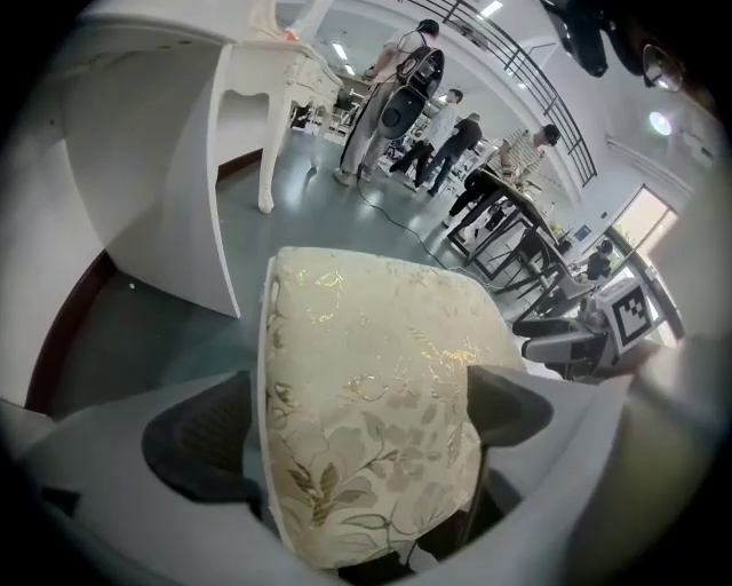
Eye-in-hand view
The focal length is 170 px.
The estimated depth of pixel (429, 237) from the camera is 153 cm.
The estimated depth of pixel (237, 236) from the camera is 64 cm.
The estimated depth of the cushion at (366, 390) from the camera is 9 cm.
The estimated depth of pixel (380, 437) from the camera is 8 cm.
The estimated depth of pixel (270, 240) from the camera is 71 cm.
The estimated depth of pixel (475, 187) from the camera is 171 cm.
